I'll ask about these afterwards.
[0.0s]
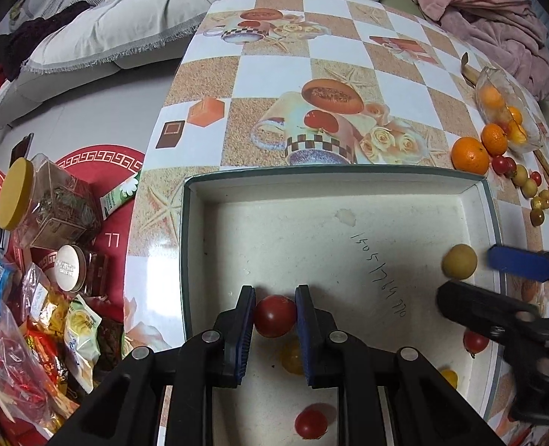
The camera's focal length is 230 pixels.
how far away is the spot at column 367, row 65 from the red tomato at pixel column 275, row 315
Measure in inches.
9.4

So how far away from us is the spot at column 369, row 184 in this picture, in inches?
5.1

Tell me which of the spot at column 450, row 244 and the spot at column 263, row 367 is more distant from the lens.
spot at column 450, row 244

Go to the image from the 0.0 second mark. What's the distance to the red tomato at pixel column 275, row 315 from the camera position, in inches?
4.2

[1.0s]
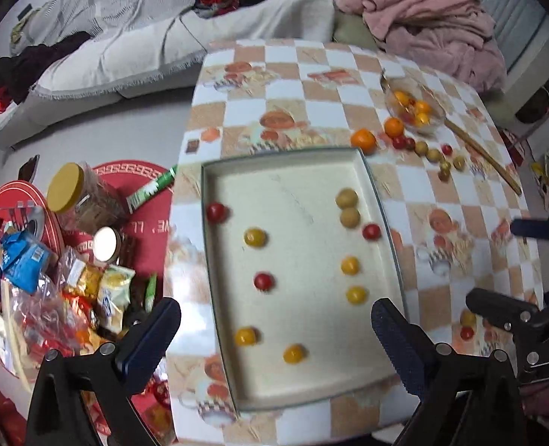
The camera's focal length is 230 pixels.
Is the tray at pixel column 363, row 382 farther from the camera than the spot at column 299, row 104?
no

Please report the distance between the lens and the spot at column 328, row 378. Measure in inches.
8.7

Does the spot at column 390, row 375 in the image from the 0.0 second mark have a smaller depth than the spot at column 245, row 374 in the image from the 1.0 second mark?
yes

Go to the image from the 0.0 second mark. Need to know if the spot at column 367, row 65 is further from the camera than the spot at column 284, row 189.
yes

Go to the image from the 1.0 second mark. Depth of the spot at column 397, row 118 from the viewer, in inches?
13.2

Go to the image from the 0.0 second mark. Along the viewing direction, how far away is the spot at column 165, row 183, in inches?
5.8

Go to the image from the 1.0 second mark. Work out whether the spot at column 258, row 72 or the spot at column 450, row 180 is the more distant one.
spot at column 258, row 72

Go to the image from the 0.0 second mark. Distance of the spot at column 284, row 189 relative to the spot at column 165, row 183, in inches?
3.3

